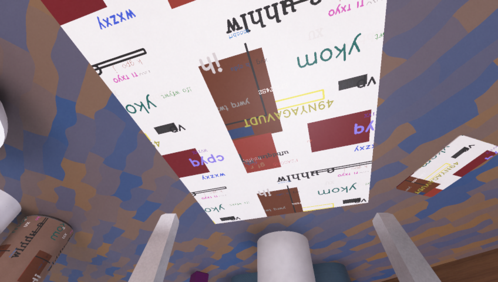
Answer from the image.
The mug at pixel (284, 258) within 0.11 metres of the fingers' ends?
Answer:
no
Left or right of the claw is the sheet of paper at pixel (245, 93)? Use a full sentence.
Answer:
The side of the gripper that the sheet of paper at pixel (245, 93) is on is the left.
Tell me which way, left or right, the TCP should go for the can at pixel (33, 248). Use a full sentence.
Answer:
Aligning the TCP with the can at pixel (33, 248) requires a shift to the left.
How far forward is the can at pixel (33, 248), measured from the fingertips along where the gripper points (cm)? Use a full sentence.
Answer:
Depth-wise, along the approach, the can at pixel (33, 248) lies in front of the fingers by 7 centimetres.
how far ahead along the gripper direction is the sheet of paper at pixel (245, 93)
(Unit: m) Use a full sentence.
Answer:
The fingertips would come level with the sheet of paper at pixel (245, 93) after a forward move of 0.10 metres.
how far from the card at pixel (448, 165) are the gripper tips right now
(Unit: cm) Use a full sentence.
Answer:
The gap between the jaw tips and the card at pixel (448, 165) is about 23 centimetres.
